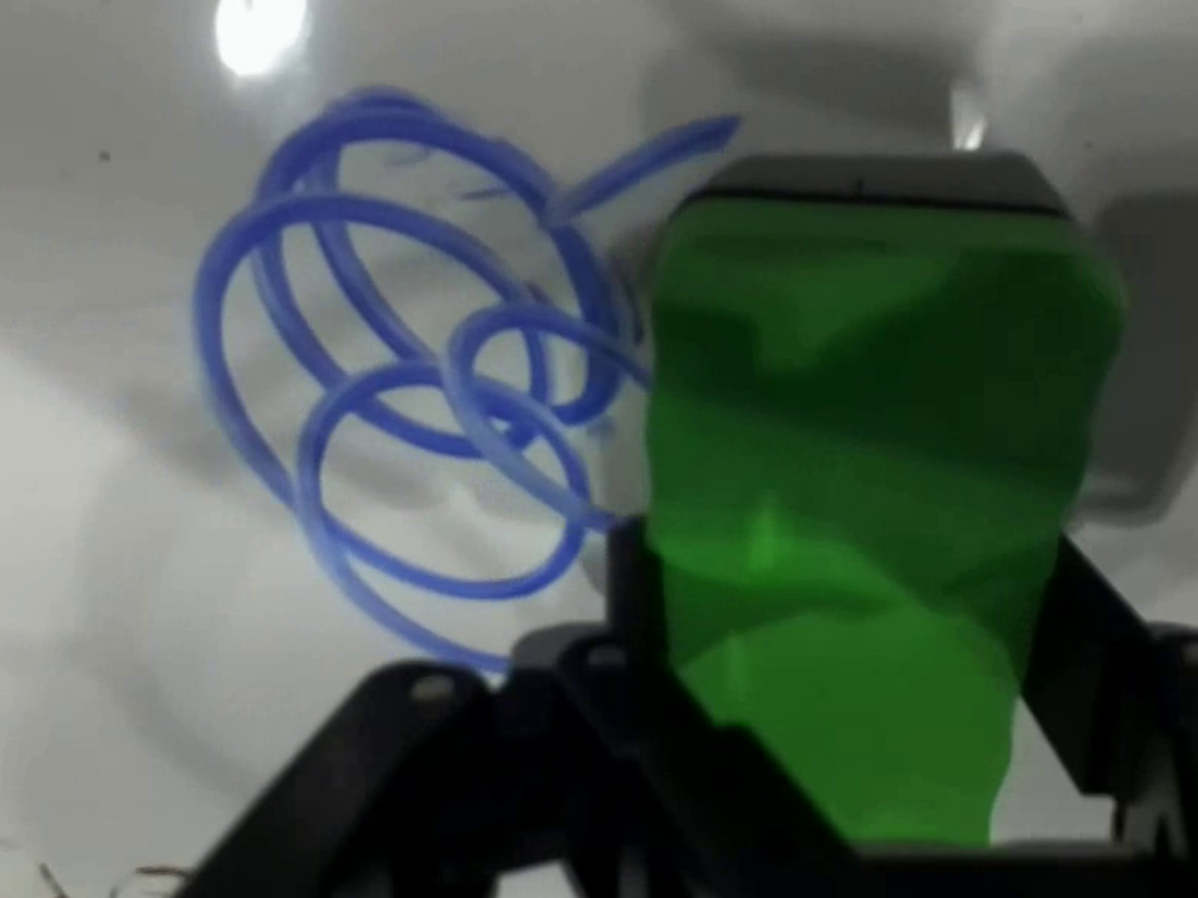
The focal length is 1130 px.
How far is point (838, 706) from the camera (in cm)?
15.6
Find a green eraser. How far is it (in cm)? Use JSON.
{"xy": [885, 377], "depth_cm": 13.6}
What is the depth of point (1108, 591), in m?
0.141
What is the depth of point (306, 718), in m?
0.195
